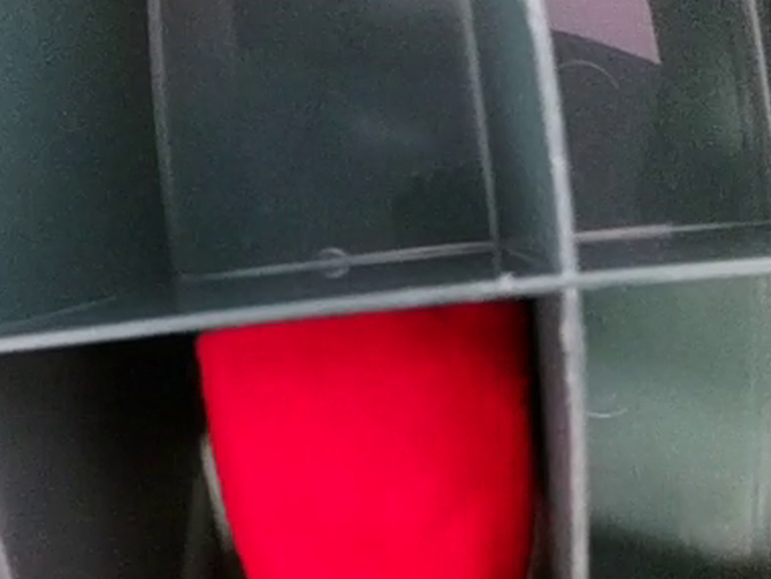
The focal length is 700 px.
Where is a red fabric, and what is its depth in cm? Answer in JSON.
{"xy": [371, 434], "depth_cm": 7.2}
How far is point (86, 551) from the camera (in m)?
0.078
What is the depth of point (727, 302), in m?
0.114
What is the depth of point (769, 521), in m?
0.119
